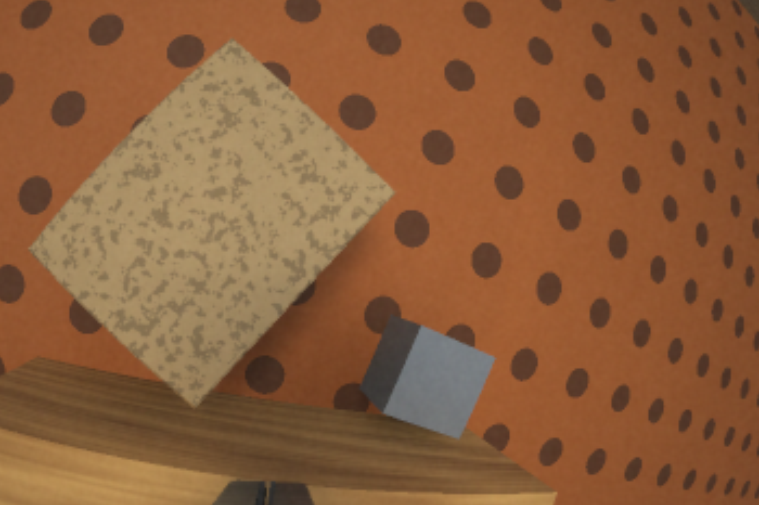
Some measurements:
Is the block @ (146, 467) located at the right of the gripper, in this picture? No
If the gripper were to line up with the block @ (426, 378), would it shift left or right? right
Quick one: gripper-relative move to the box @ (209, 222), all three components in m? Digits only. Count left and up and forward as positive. [0.017, 0.049, 0.040]
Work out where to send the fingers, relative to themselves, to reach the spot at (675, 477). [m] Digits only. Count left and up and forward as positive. [-0.228, -0.104, 0.092]
